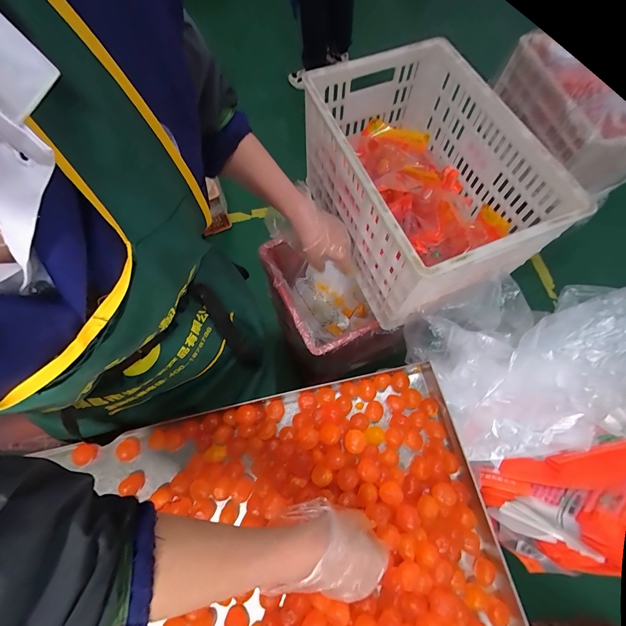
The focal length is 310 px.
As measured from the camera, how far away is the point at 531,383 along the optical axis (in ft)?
1.88

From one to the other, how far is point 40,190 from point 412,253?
396 mm

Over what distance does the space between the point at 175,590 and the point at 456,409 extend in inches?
19.58

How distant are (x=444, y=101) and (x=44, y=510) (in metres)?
0.82

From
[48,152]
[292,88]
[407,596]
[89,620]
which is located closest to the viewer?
[48,152]

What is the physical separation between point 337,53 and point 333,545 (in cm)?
209.0

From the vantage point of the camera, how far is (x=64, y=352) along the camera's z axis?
197 mm

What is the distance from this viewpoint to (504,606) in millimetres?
405

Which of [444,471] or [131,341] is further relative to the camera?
[444,471]

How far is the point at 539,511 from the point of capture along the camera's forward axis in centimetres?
53.6

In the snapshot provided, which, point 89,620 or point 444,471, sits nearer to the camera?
point 89,620

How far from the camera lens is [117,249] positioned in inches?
8.49

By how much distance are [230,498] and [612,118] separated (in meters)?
1.17

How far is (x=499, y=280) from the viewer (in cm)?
57.4

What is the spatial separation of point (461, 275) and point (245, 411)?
41.2 cm

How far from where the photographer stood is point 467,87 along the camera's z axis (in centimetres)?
52.1

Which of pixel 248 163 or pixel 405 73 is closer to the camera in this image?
pixel 248 163

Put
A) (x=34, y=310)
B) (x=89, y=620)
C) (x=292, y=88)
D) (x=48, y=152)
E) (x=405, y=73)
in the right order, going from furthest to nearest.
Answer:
(x=292, y=88) → (x=405, y=73) → (x=89, y=620) → (x=34, y=310) → (x=48, y=152)

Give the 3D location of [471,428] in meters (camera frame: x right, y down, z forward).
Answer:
(0.297, 0.216, 0.576)

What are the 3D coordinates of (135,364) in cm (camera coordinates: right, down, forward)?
(-21.7, 6.4, 37.6)

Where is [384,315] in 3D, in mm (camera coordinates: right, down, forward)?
(149, 4, 643)

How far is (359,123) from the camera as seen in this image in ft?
2.28

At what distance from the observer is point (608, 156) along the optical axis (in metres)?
0.76
